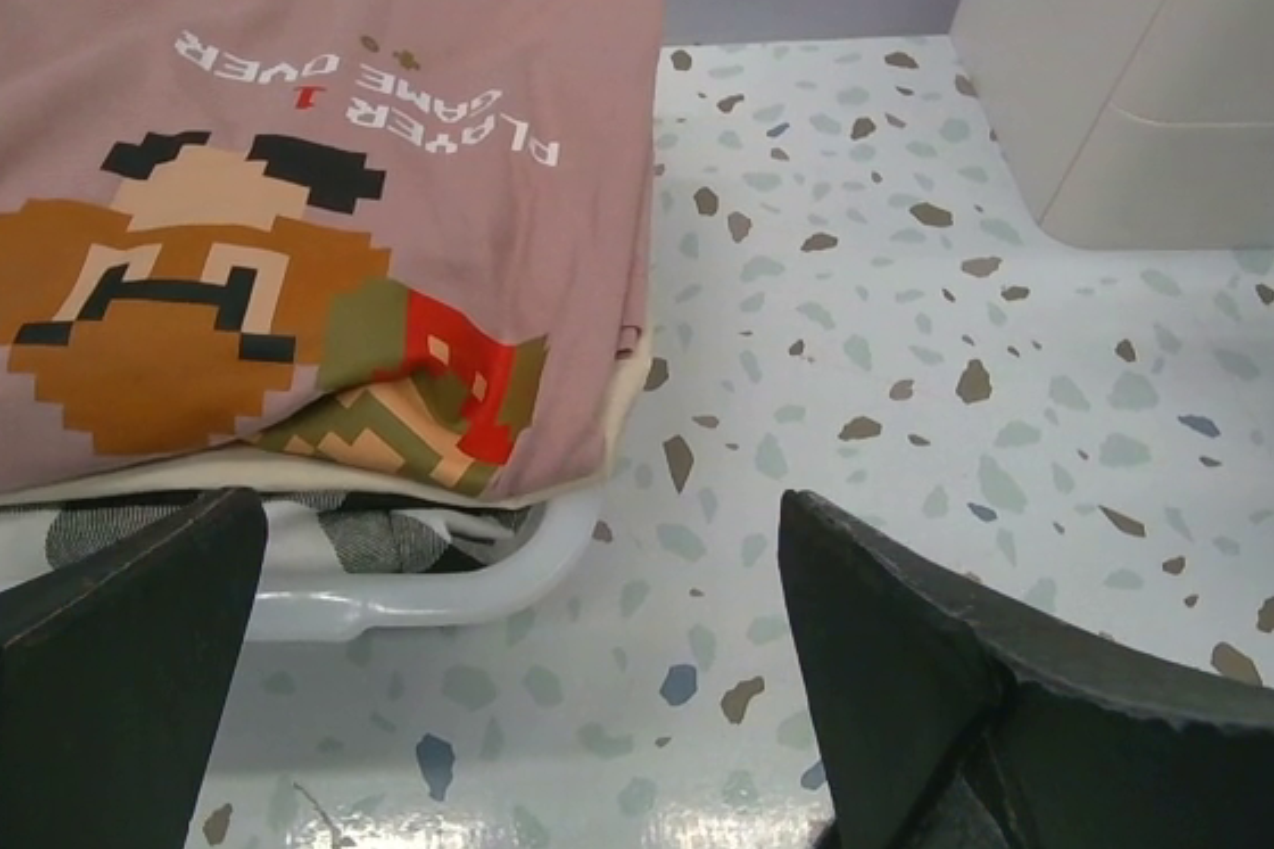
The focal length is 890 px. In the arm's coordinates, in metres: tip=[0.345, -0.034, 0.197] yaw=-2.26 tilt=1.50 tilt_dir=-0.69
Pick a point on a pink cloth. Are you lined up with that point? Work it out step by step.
Pink cloth: at (171, 201)
Going straight down, the gripper lands at: (569, 780)
Offset right in the image ≈ -0.105 m
Offset up in the image ≈ 0.120 m
Image right, in the arm's axes = (cos(yaw), sin(yaw)) = (cos(-2.26), sin(-2.26)) = (-0.636, -0.772)
Image up, in the arm's axes = (-sin(yaw), cos(yaw)) = (0.772, -0.636)
Move = offset right * image right + offset up * image up = -0.105 * (-0.636, -0.772) + 0.120 * (0.772, -0.636) = (0.159, 0.005) m
Goal = tip + move = (0.345, -0.034) + (0.159, 0.005) = (0.504, -0.029) m
Distance to move = sqrt(0.159^2 + 0.005^2) = 0.159 m
Lined up (within 0.02 m)? 0.159 >= 0.02, so no
